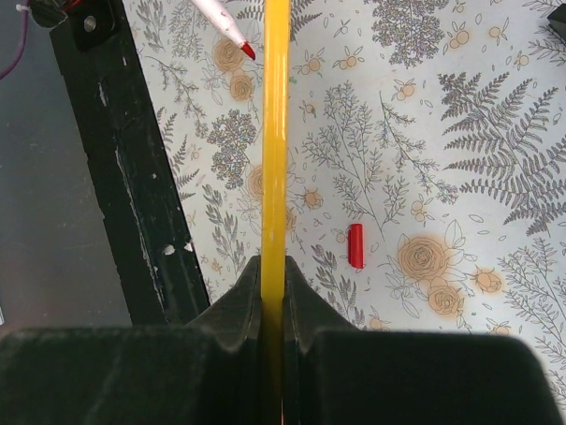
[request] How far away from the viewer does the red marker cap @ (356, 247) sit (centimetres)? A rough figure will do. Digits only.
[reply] 35
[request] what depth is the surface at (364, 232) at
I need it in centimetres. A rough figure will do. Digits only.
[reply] 35
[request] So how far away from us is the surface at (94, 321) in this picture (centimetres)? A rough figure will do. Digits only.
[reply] 49
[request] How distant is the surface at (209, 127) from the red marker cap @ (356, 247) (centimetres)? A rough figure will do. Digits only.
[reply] 21
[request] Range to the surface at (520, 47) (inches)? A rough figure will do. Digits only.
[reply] 12
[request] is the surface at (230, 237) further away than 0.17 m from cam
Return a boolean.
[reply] True
